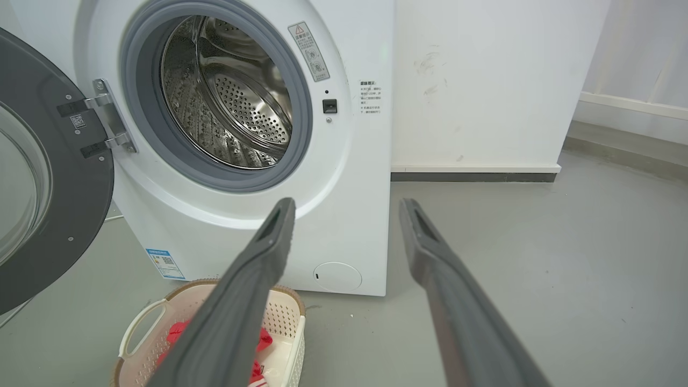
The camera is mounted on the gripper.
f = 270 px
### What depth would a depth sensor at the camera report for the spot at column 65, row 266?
0.468 metres.

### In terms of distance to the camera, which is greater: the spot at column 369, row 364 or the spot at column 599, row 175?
The spot at column 599, row 175.

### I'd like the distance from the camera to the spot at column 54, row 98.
0.399 metres.

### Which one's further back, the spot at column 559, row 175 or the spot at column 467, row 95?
The spot at column 559, row 175.

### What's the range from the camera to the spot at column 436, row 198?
1.036 metres.

